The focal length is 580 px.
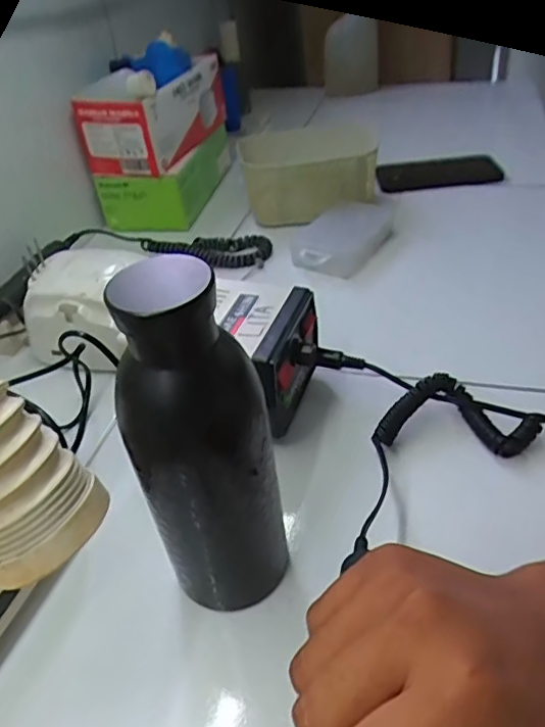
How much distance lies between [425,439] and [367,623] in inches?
9.69

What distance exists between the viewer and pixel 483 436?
41.9 cm

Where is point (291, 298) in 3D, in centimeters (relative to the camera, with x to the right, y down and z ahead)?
(1.5, -5.0, 44.4)

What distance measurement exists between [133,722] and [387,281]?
0.882 m

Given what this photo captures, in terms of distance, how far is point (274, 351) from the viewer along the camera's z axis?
0.396m

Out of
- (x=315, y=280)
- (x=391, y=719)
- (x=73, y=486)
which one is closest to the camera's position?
(x=391, y=719)

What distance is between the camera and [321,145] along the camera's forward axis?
771mm

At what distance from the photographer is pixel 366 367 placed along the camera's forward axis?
45.9 cm

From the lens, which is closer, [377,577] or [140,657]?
[377,577]

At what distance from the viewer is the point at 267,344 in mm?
402

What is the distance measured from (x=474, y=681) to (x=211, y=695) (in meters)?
0.201

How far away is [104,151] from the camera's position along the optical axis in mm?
701

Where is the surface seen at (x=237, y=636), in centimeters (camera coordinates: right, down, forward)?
(-2.1, 16.0, 33.8)

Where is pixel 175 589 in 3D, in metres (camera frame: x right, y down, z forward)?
(-0.059, 0.137, 0.350)

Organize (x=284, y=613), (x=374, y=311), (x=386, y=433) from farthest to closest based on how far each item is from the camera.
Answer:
(x=374, y=311), (x=386, y=433), (x=284, y=613)

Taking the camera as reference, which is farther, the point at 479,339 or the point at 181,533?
the point at 479,339

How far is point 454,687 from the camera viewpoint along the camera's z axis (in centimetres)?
16.7

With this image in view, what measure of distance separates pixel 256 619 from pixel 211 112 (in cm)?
67.6

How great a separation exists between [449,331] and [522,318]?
14.7 centimetres

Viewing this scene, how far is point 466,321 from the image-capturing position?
1226mm

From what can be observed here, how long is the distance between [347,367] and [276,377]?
0.281 feet

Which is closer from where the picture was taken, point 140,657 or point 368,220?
point 140,657

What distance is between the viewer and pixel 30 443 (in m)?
0.252
